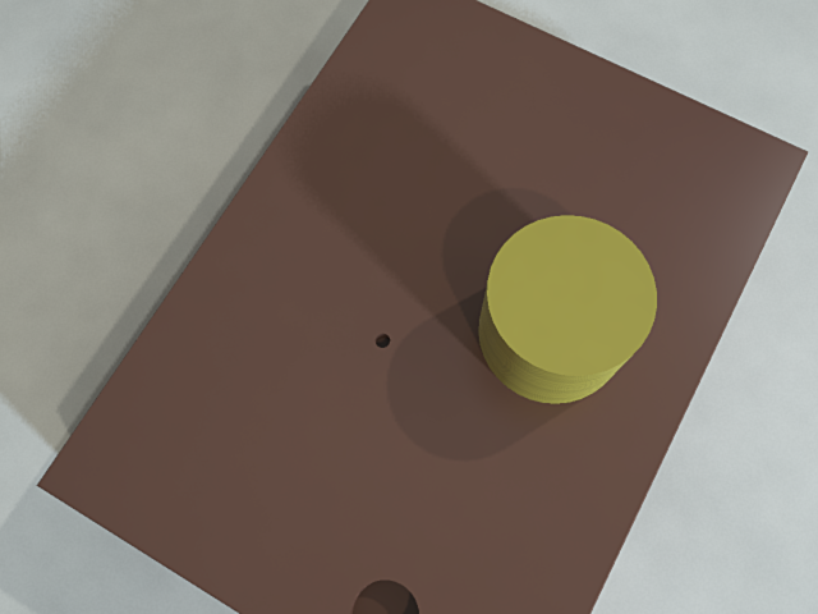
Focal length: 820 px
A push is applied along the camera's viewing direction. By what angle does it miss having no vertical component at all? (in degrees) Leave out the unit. 72
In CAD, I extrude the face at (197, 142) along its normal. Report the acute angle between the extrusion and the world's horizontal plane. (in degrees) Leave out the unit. 90
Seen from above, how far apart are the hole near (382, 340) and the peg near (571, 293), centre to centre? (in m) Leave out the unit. 0.053
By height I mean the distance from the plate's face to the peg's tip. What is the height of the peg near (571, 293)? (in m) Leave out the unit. 0.038
